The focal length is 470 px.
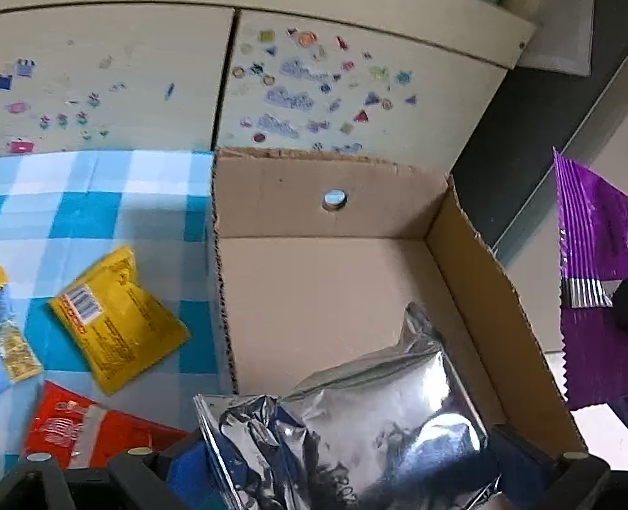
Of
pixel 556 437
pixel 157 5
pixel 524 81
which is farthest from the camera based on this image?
pixel 524 81

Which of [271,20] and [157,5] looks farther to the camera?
[271,20]

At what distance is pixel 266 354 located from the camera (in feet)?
0.952

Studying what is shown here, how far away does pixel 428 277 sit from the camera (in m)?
0.372

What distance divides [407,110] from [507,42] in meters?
0.124

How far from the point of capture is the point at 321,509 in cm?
10.4

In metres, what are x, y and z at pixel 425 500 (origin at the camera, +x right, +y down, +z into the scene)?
(0.028, 0.063, 0.106)

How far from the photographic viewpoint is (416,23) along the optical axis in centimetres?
37.0

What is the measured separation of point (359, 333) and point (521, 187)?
31.6 centimetres

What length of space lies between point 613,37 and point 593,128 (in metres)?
0.105

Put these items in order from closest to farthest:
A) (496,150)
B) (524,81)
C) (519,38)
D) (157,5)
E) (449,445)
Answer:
1. (449,445)
2. (157,5)
3. (519,38)
4. (524,81)
5. (496,150)

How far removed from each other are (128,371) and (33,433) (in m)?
0.073

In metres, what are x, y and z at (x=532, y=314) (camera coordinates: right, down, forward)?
(0.310, 0.079, 0.609)

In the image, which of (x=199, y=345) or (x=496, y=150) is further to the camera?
(x=496, y=150)

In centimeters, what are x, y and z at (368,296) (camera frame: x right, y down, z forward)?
(4.0, 3.0, 34.4)

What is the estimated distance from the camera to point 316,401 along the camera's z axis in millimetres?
115

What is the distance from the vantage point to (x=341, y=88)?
0.413 meters

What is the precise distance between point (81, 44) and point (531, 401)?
0.436 meters

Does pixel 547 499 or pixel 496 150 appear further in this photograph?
pixel 496 150

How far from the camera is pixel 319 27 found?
362 mm

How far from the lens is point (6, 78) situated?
0.320 metres

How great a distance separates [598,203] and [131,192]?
1.147 ft

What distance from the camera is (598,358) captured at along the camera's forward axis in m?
0.110
